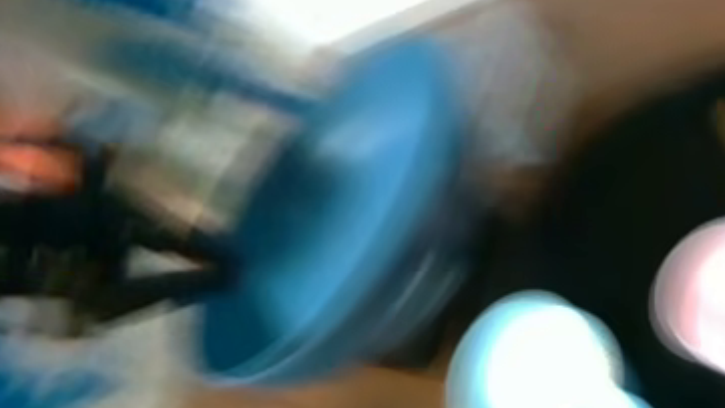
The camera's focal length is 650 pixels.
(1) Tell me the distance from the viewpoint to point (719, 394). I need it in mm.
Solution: 357
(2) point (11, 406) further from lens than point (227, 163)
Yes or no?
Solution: no
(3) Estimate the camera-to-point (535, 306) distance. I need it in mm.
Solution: 457
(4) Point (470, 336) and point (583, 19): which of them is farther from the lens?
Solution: point (583, 19)
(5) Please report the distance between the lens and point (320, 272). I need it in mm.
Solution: 354
